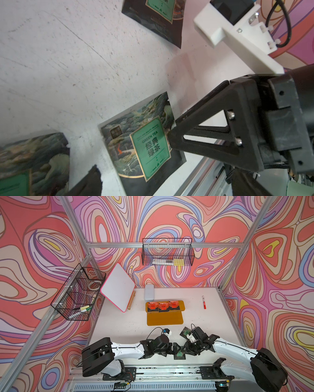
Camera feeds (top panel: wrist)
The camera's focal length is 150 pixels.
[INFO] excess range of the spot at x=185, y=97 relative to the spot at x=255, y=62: 3 inches
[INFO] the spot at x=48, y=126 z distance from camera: 4 inches
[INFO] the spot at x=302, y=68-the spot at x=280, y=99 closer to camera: the spot at x=280, y=99
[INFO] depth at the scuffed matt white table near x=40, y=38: 4 inches
